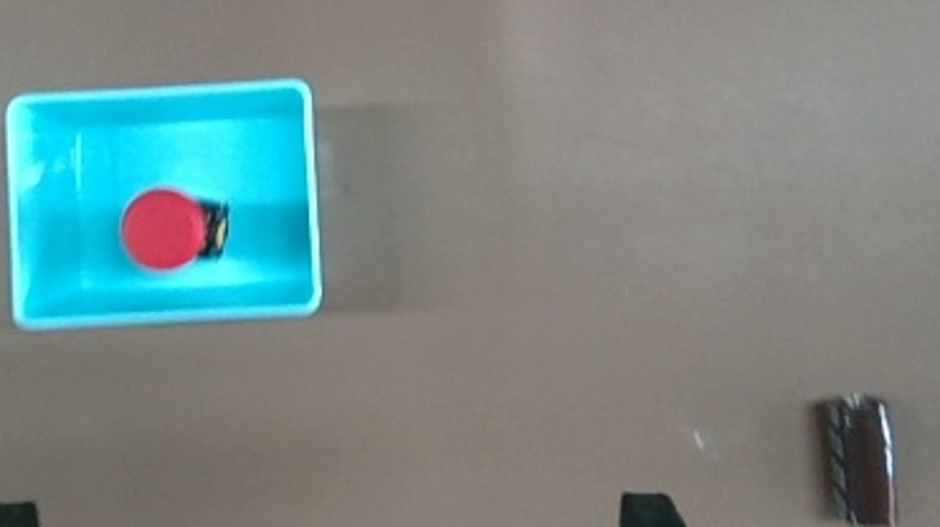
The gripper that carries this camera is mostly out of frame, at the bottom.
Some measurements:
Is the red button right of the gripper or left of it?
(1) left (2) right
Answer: (1) left
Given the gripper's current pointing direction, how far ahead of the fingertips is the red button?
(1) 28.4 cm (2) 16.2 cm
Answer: (1) 28.4 cm
